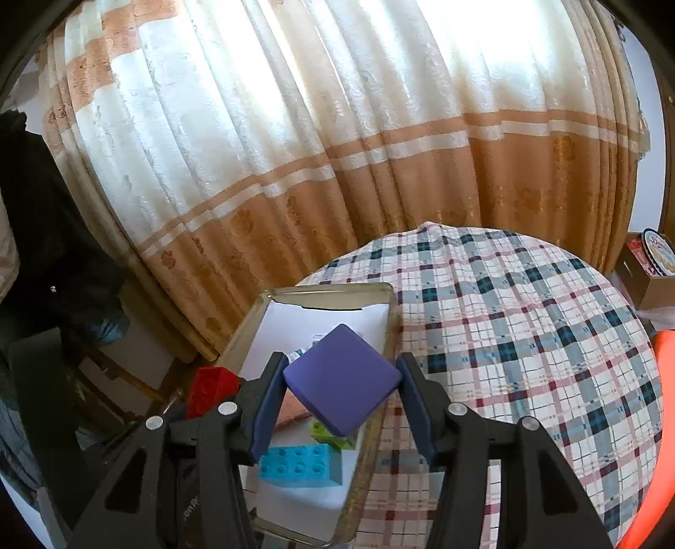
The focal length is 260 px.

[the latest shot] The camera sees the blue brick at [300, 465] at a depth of one hundred sixty-nine millimetres.
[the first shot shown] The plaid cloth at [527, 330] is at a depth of two hundred thirty-nine millimetres.
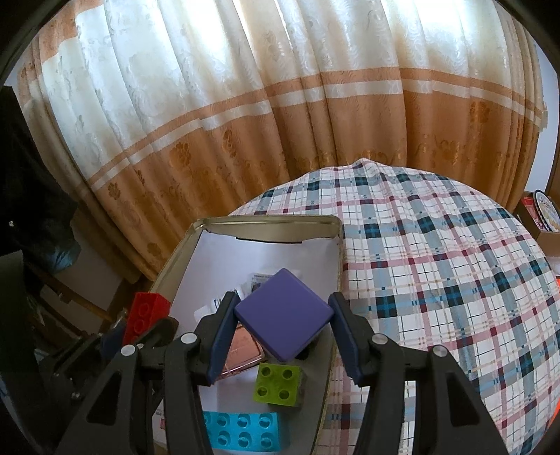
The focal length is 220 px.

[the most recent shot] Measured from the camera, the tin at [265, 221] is two hundred sixty-three millimetres away.
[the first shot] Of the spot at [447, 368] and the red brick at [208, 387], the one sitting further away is the spot at [447, 368].
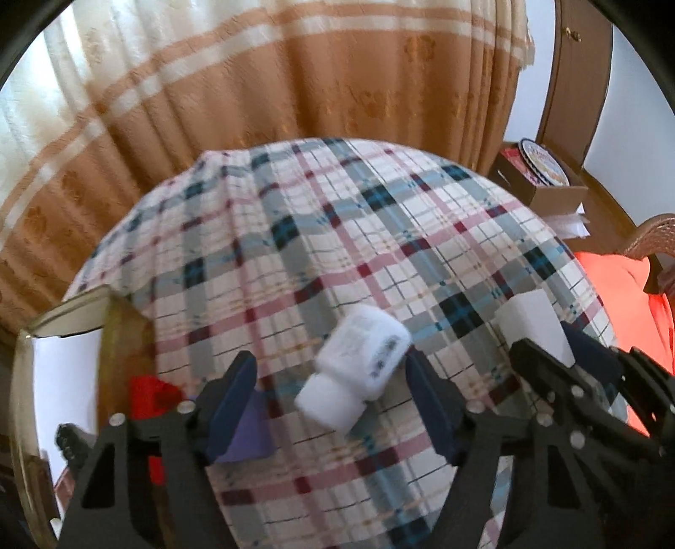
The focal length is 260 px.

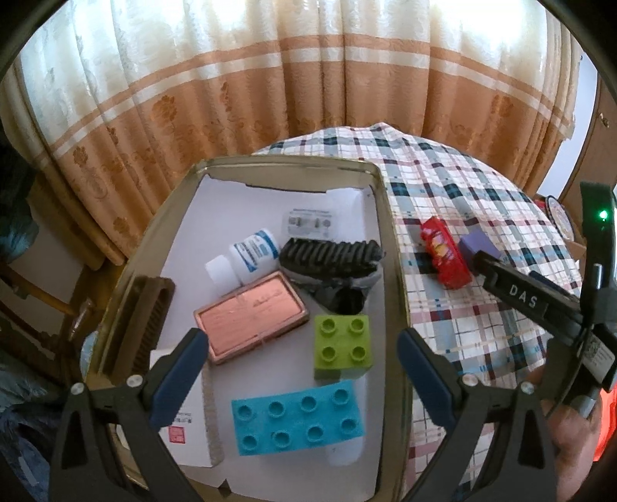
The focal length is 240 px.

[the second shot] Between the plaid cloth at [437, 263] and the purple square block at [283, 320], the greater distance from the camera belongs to the plaid cloth.
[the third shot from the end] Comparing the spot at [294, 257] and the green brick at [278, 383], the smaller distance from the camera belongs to the green brick at [278, 383].
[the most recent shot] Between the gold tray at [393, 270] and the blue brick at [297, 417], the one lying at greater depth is the gold tray.
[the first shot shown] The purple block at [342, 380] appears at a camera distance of one hundred one millimetres.
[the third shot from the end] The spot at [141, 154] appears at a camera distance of five hundred sixty millimetres.
